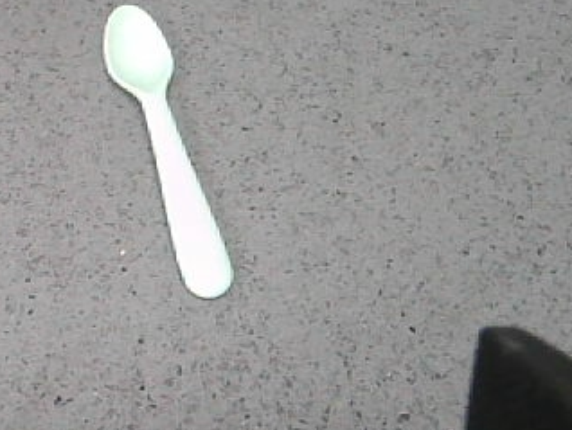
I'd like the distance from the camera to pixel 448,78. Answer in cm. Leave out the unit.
46.1
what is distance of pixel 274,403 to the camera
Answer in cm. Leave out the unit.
36.3
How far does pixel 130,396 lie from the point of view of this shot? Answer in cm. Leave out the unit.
35.4
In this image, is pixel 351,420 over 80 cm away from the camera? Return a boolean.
false
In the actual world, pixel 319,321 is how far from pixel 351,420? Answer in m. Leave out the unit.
0.043
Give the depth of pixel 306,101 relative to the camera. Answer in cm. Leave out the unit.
44.1
